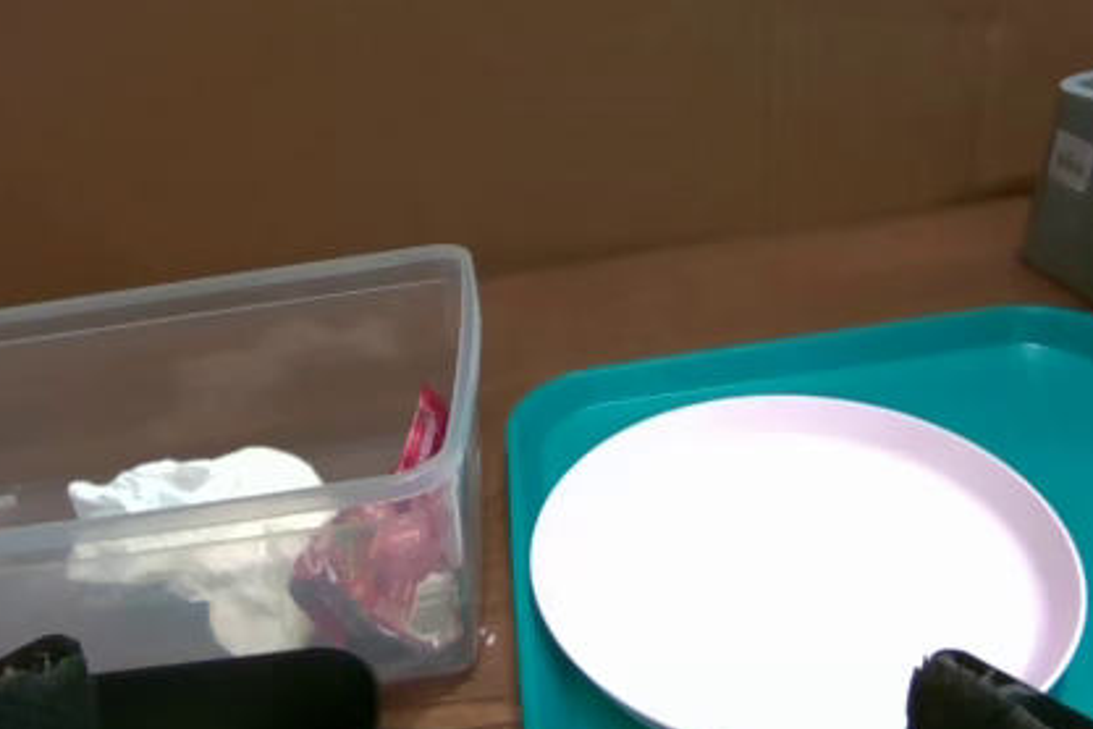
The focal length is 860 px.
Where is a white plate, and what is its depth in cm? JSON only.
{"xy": [792, 538], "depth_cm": 33.2}
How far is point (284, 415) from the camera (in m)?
0.438
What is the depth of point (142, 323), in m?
0.413
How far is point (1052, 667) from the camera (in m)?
0.250
